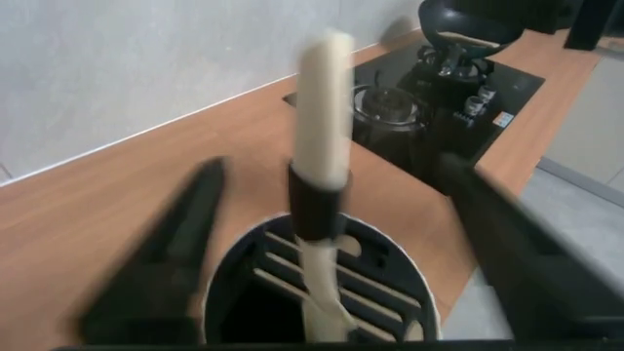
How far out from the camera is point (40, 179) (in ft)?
1.589

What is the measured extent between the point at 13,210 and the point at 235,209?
305mm

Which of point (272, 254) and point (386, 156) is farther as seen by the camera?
point (386, 156)

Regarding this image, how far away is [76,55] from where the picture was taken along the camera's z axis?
46.6 centimetres

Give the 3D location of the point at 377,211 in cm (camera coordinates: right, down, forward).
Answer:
(9.9, 4.9, 48.1)

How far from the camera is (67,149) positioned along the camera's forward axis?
525 millimetres

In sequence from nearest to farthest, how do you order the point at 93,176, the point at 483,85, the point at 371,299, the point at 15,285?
1. the point at 371,299
2. the point at 15,285
3. the point at 93,176
4. the point at 483,85

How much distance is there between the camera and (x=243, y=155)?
57.8cm

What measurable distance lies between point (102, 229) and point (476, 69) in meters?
0.862

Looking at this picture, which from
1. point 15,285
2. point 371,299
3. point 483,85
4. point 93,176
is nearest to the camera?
point 371,299

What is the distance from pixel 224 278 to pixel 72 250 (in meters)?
0.328

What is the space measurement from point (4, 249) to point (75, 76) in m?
0.262

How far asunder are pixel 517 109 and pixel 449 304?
552mm

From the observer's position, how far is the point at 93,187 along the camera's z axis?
485 millimetres

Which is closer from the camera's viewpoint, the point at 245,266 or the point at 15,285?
the point at 245,266

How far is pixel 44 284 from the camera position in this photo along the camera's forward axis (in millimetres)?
370

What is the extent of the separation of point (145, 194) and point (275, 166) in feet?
0.694

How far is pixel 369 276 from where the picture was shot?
8.56 inches

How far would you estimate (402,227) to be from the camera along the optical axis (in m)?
0.458

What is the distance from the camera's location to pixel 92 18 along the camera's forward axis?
17.87 inches

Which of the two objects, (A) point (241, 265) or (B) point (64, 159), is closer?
(A) point (241, 265)

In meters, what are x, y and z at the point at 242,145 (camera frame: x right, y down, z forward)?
(-0.130, -0.061, 0.596)

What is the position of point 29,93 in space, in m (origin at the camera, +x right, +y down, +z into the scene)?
(-0.410, -0.124, 0.456)
